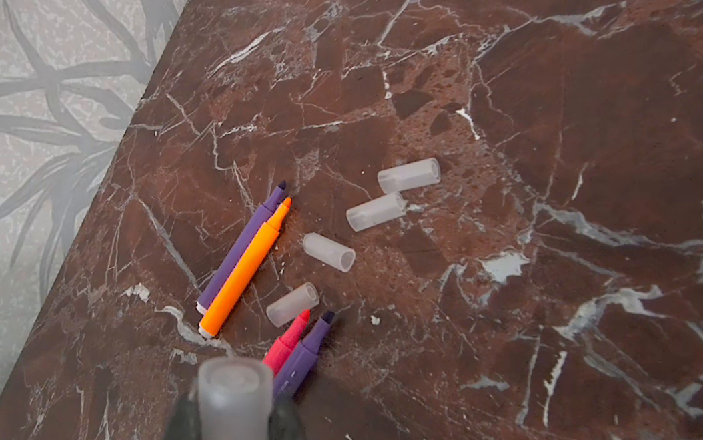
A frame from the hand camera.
### In this picture, how far from the camera is the purple pen located at 245,243? Report lengths in mm. No need to be exact.
365 mm

### Roughly how far is the pink-red pen located at 287,343 from the purple pen located at 245,243 in the actual scene? Report lengths in mm. No need to be exact.
89 mm

### Find out if the pink-red pen located at 287,343 is farther than 400 mm from the camera
No

### Looking at this photo, what's the depth of the surface at 623,30? Report lengths in mm. No need to be exact.
289 mm

### How far does the surface at 132,354 lie from the point of view of this shot? Report lengths in mm. No need to be exact.
409 mm

### how far is it the surface at 132,354 to the surface at 413,187
Report lengths in mm. No need to be exact.
299 mm

